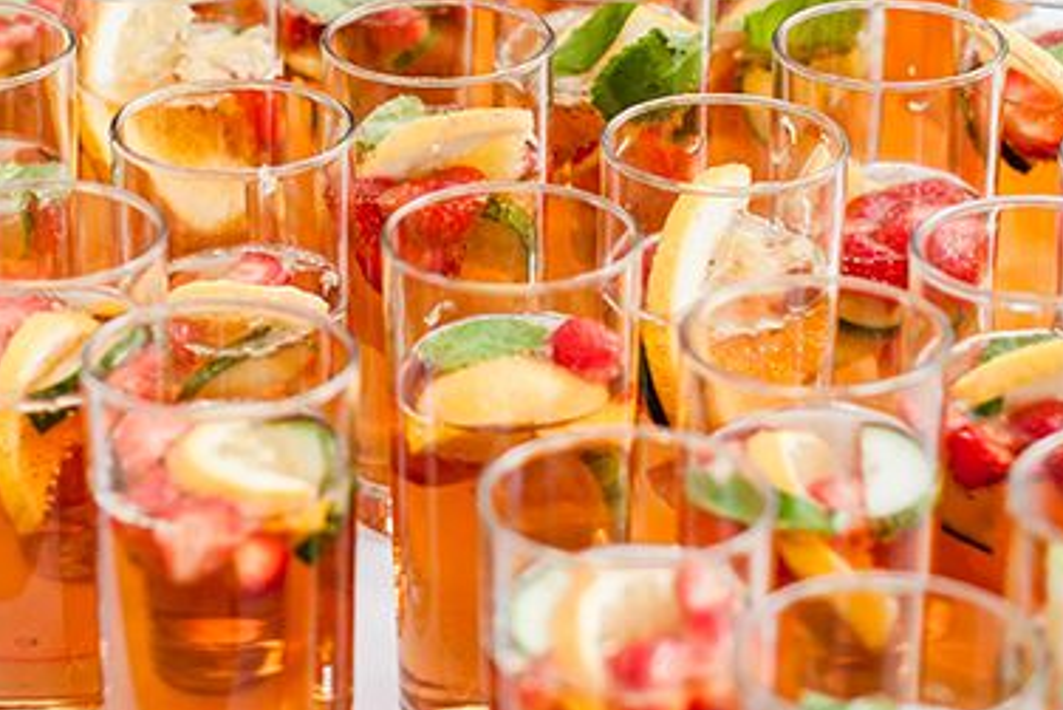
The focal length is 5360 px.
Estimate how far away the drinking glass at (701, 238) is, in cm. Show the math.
Edges: (674, 97), (674, 424)
Real size ≈ 8.1 cm
Size in the image = 424 − 97 = 327 px
Distance from the camera = focal length × real size ÷ size in the image = 5360 × 8.1 ÷ 327 = 132.8 cm
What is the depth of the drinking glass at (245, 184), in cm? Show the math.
Edges: (113, 174), (350, 174)
Real size ≈ 6.1 cm
Size in the image = 350 − 113 = 237 px
Distance from the camera = focal length × real size ÷ size in the image = 5360 × 6.1 ÷ 237 = 138.0 cm
